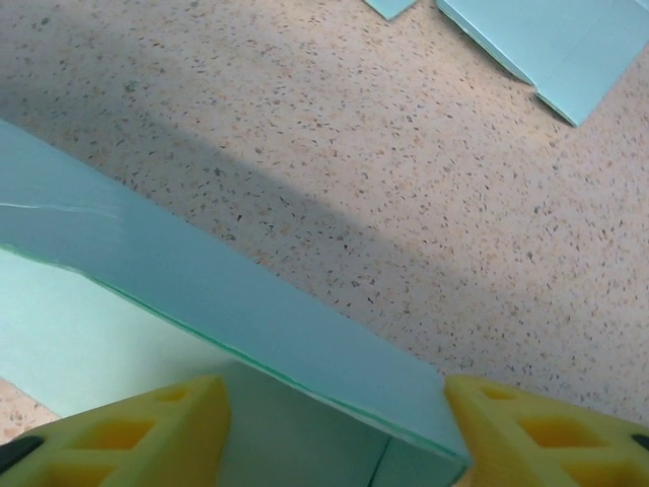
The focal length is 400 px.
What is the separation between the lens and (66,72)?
22.1 cm

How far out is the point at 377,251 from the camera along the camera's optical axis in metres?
0.222

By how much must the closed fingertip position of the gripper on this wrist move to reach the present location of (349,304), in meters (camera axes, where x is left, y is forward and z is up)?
(-0.011, 0.118, 0.004)

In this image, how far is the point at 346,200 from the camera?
228mm

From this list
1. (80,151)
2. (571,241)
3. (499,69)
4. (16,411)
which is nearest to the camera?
(16,411)

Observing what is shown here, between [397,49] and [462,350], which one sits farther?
[397,49]

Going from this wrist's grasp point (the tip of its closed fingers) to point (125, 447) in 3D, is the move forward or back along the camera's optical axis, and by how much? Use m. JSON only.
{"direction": "back", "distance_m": 0.021}

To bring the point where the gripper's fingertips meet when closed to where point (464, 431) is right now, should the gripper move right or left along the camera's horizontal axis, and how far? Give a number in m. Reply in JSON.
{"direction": "right", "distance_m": 0.027}

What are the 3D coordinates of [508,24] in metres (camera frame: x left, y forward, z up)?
(-0.133, 0.287, 0.163)

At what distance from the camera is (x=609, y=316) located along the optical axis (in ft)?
0.773

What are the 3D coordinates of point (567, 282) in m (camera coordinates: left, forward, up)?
(-0.145, 0.237, -0.021)

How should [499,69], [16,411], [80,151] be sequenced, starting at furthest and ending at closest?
[499,69]
[80,151]
[16,411]

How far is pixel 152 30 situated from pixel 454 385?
259mm

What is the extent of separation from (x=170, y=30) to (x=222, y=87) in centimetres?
5.0

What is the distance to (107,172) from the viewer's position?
20.9 cm

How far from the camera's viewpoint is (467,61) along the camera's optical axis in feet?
0.896

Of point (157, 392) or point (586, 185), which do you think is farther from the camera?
point (586, 185)

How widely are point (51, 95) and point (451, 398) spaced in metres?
0.249

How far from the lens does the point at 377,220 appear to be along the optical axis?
227mm

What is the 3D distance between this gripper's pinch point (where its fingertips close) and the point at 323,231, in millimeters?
134

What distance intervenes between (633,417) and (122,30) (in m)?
0.370

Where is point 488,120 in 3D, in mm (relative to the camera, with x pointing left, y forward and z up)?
(-107, 261, 84)

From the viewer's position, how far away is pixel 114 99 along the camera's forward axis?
0.222 m

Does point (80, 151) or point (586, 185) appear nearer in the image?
point (80, 151)

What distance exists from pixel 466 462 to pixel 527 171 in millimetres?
225

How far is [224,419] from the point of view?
0.096m

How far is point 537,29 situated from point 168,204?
29.0cm
